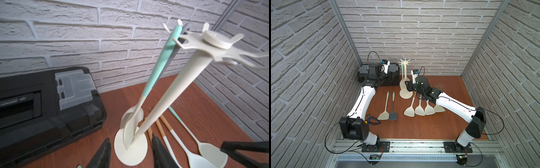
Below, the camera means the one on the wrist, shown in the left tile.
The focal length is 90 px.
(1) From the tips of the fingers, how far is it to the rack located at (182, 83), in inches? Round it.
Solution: About 4 in straight-line.
